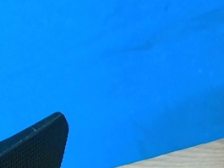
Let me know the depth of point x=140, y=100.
28.9 cm

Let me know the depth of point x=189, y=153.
27.2 cm

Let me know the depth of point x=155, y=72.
28.0 cm

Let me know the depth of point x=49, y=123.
13.8 cm

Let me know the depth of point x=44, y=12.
32.8 cm

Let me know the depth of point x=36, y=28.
33.4 cm

